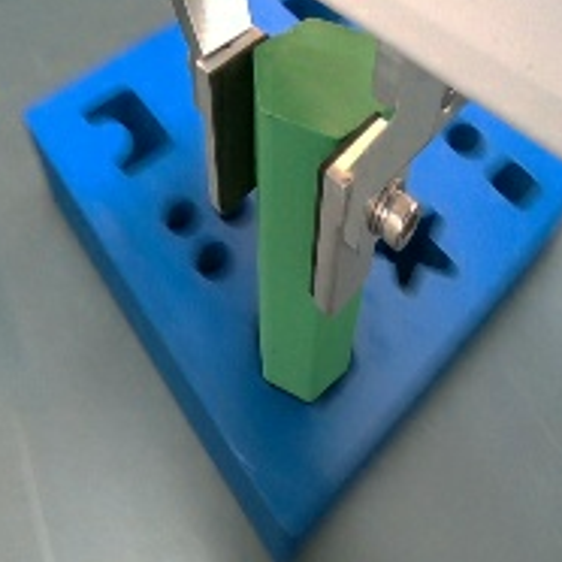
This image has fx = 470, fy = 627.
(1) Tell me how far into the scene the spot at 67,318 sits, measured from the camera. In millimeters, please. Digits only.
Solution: 264
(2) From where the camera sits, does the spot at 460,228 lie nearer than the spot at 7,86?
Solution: yep
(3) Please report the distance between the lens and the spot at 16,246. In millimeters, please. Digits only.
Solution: 284
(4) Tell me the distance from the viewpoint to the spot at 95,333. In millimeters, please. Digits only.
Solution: 260
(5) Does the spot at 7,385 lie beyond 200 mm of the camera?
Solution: yep
